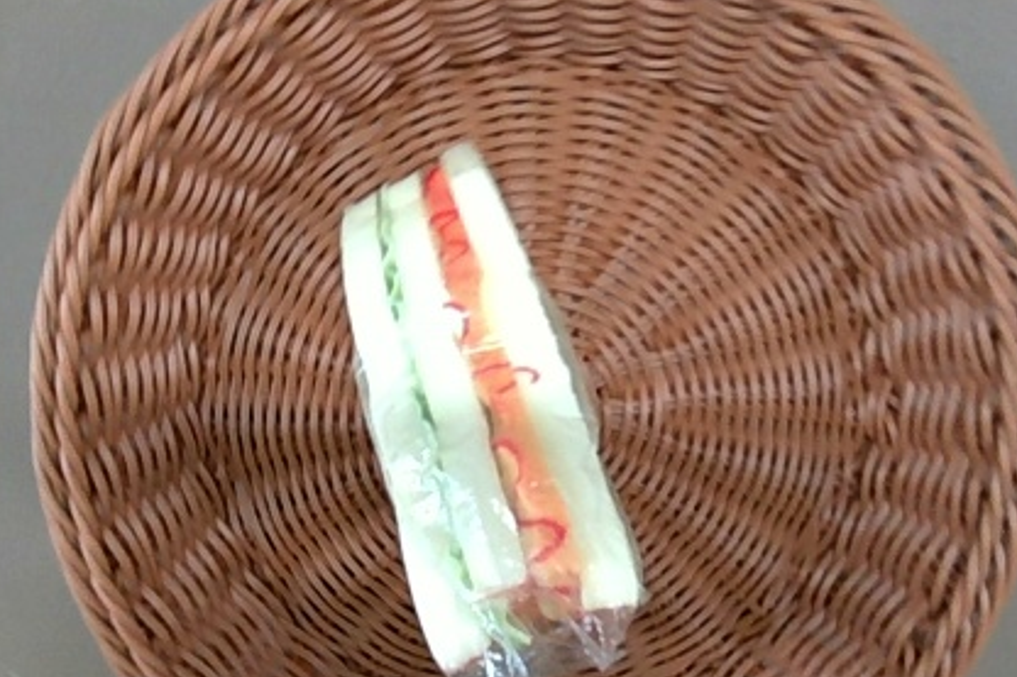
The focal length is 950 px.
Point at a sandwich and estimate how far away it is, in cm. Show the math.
Position in the image: (482, 446)
Endpoints: (377, 459), (585, 395)
Size in pixels = sqrt((585 - 377)^2 + (459 - 395)^2) = 218 px
Physical size: about 5.2 cm
Depth = focal length * physical size / size in pixels = 950 * 5.2 / 218 = 22.7 cm
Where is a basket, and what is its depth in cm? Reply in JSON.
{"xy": [827, 162], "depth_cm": 29.1}
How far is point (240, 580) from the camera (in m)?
0.315
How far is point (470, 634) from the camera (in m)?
0.200
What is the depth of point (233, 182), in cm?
29.3
